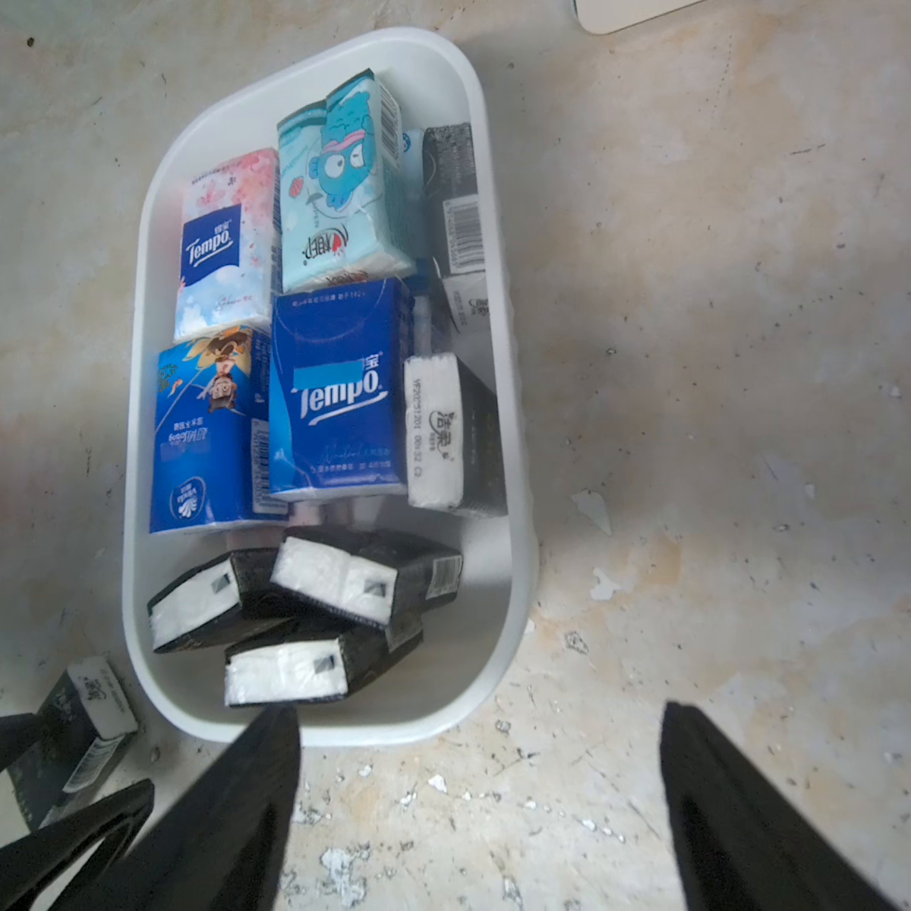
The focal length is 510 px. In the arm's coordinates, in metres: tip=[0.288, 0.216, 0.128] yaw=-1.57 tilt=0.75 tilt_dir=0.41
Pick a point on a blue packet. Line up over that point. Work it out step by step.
Blue packet: at (210, 438)
Going straight down, the gripper lands at: (563, 645)
Gap right in the picture ≈ -0.121 m
Gap up in the picture ≈ 0.072 m
Picture right, in the arm's axes = (cos(yaw), sin(yaw)) = (cos(-1.57), sin(-1.57)) = (0.001, -1.000)
Picture up, in the arm's axes = (-sin(yaw), cos(yaw)) = (1.000, 0.001)
Move = gap right · picture right + gap up · picture up = -0.121 · (0.001, -1.000) + 0.072 · (1.000, 0.001) = (0.072, 0.121) m
New position = tip + move = (0.288, 0.216) + (0.072, 0.121) = (0.360, 0.337) m
Length of the move = √(0.072² + 0.121²) = 0.141 m
Lined up before moving (within 0.02 m)? 0.141 ≥ 0.02, so no
